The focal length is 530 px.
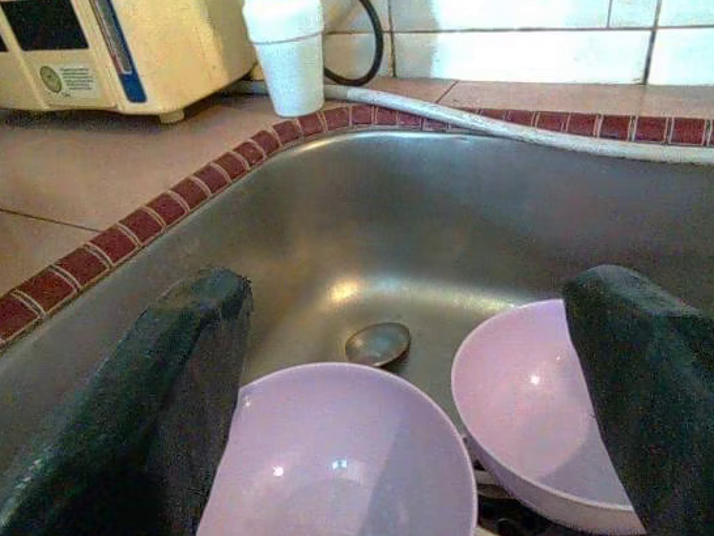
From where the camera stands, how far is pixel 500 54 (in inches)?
15.43

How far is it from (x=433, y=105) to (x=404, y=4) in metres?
0.11

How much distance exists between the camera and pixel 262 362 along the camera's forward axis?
0.37m

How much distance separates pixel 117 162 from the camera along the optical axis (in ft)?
1.14

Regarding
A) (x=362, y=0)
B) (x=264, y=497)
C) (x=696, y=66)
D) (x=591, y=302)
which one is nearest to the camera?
(x=591, y=302)

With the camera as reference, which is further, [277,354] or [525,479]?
[277,354]

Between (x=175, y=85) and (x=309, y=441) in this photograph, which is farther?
(x=175, y=85)

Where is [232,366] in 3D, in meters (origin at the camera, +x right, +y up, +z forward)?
(-0.021, -0.016, 0.088)

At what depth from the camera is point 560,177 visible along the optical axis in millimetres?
328

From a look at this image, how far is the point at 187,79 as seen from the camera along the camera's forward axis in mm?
362

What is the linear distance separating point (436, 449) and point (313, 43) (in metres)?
0.27

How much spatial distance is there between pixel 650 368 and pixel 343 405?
0.24m

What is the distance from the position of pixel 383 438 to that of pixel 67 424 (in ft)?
0.79

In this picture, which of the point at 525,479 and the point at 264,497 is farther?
the point at 264,497

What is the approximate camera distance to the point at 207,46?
37.2cm

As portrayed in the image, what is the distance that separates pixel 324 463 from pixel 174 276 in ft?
0.43

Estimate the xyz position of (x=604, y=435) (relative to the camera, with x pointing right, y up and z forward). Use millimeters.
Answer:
(41, -28, 86)

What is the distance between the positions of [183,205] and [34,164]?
0.462 ft

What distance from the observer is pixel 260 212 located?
1.170 ft

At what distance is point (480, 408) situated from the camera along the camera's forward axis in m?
0.30

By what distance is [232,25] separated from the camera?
395 millimetres

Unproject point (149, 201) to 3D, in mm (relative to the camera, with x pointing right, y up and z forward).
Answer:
(-118, 38, 298)

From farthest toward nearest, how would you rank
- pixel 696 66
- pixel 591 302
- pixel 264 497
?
1. pixel 696 66
2. pixel 264 497
3. pixel 591 302
